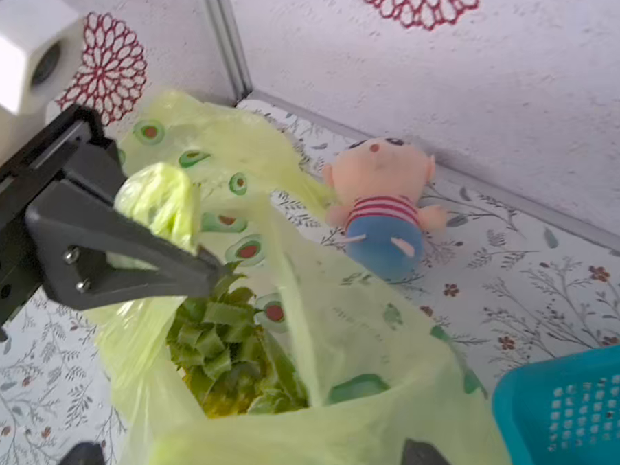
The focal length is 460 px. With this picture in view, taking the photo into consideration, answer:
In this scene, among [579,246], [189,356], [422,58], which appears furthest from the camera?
[422,58]

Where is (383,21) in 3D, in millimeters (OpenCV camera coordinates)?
(91, -258, 608)

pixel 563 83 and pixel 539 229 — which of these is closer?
pixel 563 83

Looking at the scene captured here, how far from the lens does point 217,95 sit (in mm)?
894

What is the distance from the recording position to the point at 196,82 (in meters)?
0.846

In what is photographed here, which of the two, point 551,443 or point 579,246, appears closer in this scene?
point 551,443

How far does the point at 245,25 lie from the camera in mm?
803

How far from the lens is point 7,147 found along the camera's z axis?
18.4 cm

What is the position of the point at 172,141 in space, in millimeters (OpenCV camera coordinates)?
(-247, -151, 783)

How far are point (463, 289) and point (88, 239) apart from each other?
0.448 m

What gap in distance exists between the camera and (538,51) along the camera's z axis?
50.9 centimetres

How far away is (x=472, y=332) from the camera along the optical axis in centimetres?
51.4

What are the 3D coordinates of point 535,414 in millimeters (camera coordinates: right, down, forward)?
(169, 130, 387)

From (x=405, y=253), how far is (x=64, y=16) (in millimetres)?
424

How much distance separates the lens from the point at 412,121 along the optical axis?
68.6 cm

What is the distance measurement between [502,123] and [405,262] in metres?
0.209

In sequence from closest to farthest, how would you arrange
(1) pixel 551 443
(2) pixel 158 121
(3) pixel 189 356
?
(3) pixel 189 356 < (1) pixel 551 443 < (2) pixel 158 121

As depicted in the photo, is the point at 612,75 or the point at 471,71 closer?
the point at 612,75

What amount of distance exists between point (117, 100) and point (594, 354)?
71.5cm

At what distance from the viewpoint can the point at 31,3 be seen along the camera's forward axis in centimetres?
13.9

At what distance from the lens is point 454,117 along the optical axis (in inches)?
24.96

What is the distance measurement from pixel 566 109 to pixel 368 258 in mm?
259

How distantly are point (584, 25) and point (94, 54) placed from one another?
0.643 m
